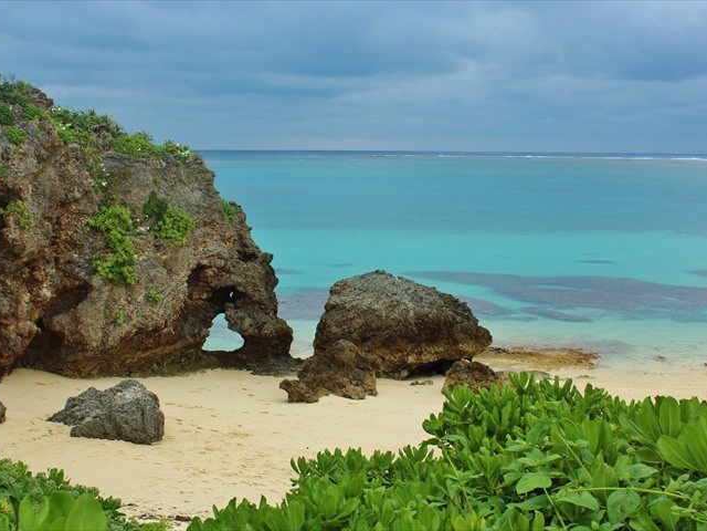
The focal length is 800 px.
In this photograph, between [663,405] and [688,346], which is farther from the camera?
[688,346]

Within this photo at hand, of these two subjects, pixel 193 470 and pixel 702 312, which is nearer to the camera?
pixel 193 470

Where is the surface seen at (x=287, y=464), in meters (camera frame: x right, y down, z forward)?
(-0.66, 2.00, 8.11)

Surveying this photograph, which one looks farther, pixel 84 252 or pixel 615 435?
pixel 84 252

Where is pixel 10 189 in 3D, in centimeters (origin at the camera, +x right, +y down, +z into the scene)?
(-412, -91, 976)

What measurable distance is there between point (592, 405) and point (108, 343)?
843 cm

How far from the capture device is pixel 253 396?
37.3 ft

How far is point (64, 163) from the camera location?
1067 cm

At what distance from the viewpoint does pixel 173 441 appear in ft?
28.1

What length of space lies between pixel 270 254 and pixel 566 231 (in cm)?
2976

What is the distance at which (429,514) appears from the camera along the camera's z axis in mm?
2515

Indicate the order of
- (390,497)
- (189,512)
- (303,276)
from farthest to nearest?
(303,276) > (189,512) > (390,497)

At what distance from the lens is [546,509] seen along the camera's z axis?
286cm

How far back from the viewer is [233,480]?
289 inches

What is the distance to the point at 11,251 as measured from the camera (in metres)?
9.90

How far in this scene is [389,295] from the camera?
13100 mm

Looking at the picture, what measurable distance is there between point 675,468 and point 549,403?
0.86m

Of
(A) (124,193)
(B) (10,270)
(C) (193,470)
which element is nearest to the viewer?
(C) (193,470)

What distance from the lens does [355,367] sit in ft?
38.0

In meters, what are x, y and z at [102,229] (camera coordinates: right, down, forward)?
(-3.47, -0.50, 11.20)

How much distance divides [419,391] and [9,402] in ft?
18.6

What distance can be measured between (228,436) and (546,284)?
58.1 feet

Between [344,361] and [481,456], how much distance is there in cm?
850
